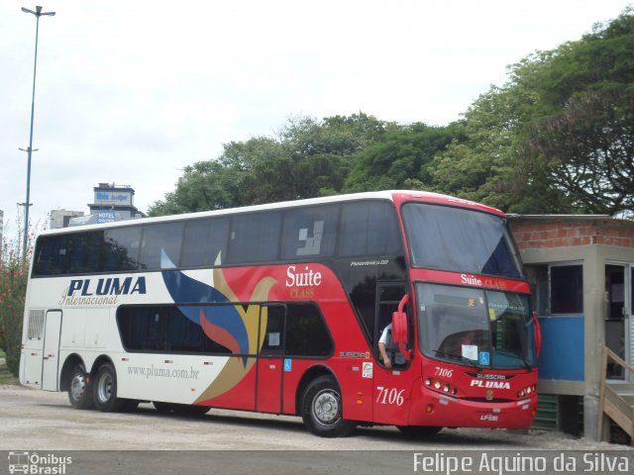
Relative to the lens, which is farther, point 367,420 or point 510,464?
point 367,420

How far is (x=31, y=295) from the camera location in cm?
2495

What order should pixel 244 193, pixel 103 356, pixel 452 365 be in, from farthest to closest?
pixel 244 193 > pixel 103 356 > pixel 452 365

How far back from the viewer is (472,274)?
16.5 m

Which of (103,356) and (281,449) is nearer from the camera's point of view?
(281,449)

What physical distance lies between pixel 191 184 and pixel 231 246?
163ft

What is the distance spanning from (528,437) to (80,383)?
1045 cm

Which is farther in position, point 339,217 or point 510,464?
point 339,217

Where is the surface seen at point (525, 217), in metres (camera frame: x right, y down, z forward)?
(3.75, -0.37, 18.58)

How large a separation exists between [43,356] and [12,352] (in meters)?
11.0

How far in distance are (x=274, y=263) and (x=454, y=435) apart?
14.5 feet

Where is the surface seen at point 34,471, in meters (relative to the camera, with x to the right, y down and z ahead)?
(-3.00, 2.49, 10.95)

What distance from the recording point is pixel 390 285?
53.0 feet

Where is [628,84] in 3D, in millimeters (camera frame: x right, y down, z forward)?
(9660, -4745, 32000)

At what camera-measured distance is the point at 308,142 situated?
227ft

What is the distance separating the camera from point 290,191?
60.5 m

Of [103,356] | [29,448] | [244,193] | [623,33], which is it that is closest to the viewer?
[29,448]

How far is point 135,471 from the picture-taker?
11172 millimetres

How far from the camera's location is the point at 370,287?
54.0 ft

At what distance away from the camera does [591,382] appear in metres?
17.3

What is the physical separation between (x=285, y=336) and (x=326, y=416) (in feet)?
5.59

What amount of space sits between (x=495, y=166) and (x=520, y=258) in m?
26.7

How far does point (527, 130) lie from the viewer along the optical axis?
1388 inches
